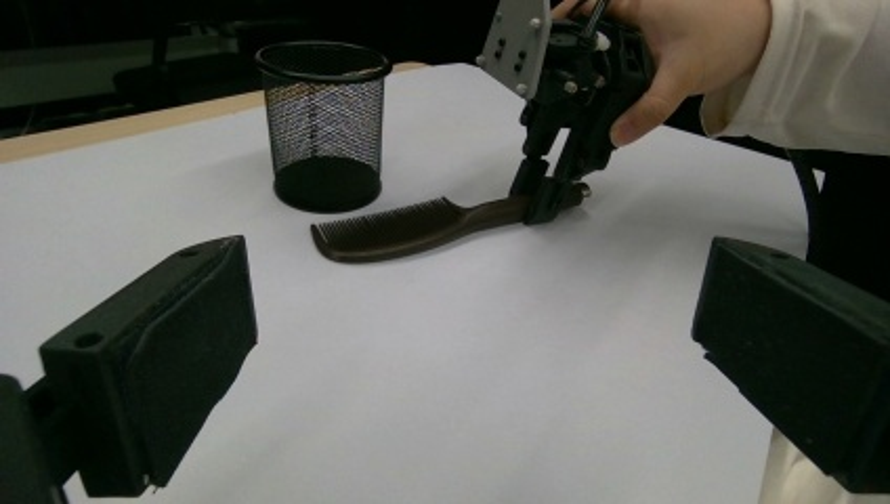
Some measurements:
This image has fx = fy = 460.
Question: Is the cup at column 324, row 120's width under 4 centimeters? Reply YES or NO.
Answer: NO

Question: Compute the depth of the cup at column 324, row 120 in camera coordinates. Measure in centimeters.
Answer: 29.3 centimeters

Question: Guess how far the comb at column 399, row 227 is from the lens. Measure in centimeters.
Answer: 31.8 centimeters

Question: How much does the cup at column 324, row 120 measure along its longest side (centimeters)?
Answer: 12.7 centimeters

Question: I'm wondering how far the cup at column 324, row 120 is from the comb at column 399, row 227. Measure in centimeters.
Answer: 8.6 centimeters

